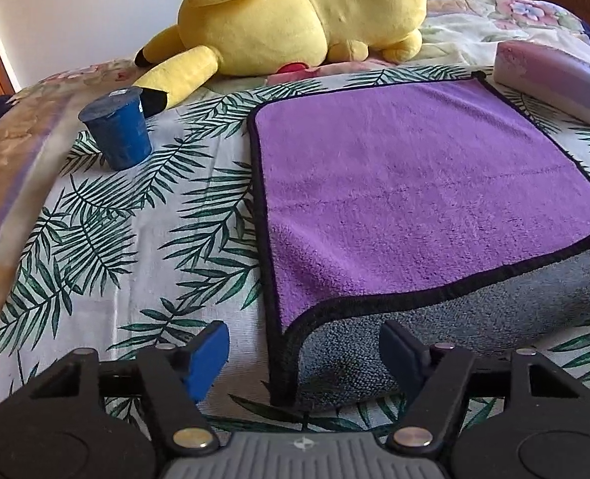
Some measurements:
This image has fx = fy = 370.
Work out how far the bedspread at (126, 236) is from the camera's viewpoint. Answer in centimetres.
25.9
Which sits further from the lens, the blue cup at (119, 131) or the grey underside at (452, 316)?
blue cup
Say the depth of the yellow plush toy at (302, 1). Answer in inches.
17.1
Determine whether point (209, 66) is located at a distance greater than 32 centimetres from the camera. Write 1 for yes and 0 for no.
1
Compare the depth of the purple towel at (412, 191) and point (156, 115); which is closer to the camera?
purple towel at (412, 191)
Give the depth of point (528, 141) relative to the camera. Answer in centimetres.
28.1
